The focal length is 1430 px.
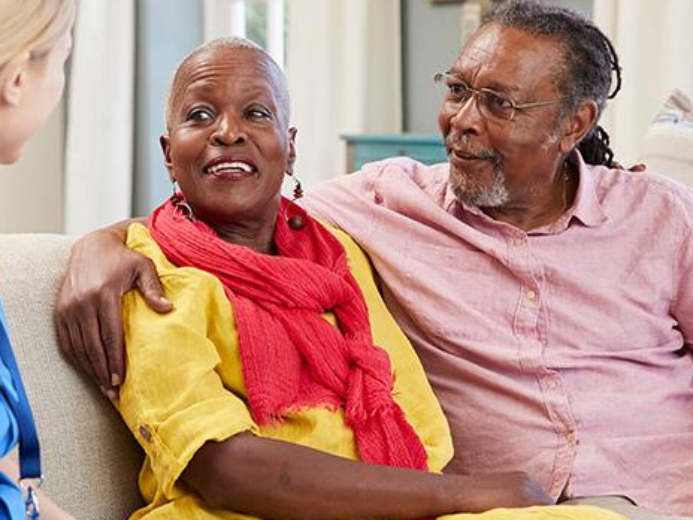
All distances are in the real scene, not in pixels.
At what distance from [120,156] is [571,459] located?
130 inches

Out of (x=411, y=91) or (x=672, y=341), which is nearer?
(x=672, y=341)

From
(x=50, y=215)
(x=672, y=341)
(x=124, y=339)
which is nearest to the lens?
(x=124, y=339)

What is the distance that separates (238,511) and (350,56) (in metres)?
2.79

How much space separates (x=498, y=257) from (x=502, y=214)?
102 mm

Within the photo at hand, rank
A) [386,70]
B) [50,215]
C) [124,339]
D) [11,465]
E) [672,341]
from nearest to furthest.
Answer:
[11,465], [124,339], [672,341], [386,70], [50,215]

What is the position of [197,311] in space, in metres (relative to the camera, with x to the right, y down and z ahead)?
(-0.19, 0.06, 1.78)

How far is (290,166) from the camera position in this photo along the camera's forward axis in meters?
2.06

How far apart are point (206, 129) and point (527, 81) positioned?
558mm

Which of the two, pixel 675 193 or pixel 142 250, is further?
pixel 675 193

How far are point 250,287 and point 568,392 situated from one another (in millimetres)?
548

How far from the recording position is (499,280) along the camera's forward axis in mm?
2170

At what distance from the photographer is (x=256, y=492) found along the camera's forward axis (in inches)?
67.4

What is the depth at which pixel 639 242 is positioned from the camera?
2226 millimetres

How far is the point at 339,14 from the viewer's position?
4506 millimetres

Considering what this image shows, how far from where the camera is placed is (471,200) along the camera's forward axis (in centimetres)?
220

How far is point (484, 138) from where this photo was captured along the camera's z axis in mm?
2206

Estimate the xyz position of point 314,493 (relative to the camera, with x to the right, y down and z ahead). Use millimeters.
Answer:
(-39, 284, 1735)

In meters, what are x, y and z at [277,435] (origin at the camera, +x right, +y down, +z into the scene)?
(-0.09, 0.22, 1.81)

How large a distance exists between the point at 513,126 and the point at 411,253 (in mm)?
255

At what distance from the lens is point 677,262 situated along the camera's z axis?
222 centimetres

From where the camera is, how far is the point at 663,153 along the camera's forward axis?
2.50 m

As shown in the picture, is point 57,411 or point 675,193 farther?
point 675,193
